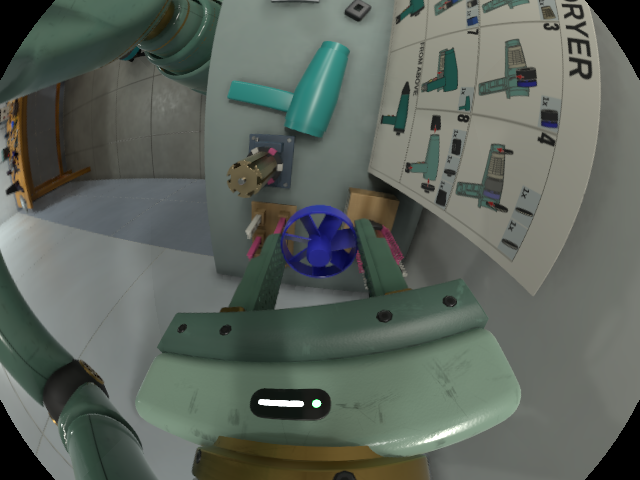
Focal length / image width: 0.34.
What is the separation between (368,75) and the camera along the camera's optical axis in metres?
0.264

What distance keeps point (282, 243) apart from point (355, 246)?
1.91 inches

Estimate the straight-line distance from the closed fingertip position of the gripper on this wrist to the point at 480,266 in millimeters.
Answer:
206

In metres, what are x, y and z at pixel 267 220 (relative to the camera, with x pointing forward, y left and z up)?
(0.392, 0.098, 0.036)

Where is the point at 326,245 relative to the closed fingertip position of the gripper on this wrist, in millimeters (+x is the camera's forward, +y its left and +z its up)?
(-20, -4, -4)

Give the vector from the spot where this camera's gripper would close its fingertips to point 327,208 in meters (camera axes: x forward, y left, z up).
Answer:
(-0.017, -0.005, 0.019)

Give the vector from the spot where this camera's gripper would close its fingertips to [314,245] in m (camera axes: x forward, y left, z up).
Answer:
(-0.022, 0.003, -0.004)

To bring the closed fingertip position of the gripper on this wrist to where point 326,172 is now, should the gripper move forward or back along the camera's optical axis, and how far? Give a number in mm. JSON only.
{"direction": "forward", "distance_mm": 198}

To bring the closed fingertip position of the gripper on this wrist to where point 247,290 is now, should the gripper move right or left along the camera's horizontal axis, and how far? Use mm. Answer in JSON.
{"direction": "left", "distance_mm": 35}

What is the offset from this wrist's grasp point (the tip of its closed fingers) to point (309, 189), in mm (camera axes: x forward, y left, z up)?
(213, 18, 86)

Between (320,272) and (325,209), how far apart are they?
50mm

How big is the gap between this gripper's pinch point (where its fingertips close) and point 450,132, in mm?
167

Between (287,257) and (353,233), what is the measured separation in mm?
49

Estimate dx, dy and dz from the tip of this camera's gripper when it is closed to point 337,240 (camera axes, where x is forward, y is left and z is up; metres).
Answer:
(-0.007, -0.012, -0.001)

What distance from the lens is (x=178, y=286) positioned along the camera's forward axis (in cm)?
41.1

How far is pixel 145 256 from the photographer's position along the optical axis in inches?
18.50

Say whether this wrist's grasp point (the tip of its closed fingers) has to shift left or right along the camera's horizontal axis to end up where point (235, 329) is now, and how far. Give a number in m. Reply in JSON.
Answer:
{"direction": "left", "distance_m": 0.027}

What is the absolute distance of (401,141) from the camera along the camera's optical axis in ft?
0.811

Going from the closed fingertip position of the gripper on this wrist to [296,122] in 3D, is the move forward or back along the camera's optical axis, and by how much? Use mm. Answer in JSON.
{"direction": "forward", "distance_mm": 127}

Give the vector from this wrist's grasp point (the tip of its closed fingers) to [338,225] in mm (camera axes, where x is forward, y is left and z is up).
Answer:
(-17, -12, 8)
